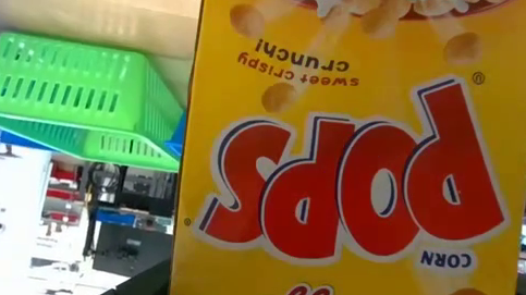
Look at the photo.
Input: teleop check: sideways distance from claw to the box at x=356, y=195? Answer in a sentence.
Output: With respect to the gripper tips, the lateral displacement of the box at x=356, y=195 is 2 mm to the right.
Input: Find the gripper-frame vertical offset from the pointing axis to the box at x=356, y=195. Answer in a sentence.
Output: The up/down move of the end effector in its own frame that lines it up with the box at x=356, y=195 is 33 mm up.
